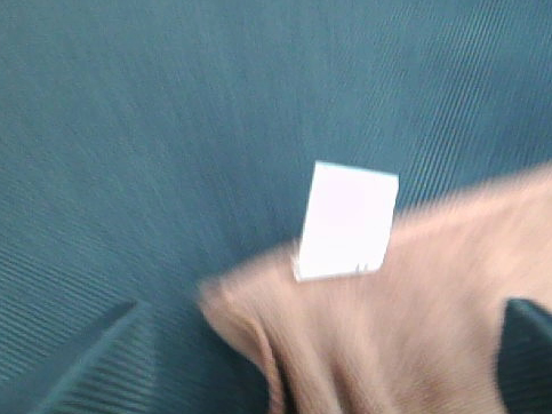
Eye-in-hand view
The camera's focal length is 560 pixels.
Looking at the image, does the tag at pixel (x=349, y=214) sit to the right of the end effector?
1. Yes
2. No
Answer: 1.
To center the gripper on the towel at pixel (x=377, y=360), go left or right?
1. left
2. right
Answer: 2.
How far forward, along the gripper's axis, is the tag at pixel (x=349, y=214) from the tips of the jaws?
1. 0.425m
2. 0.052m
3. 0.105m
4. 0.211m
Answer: 3.
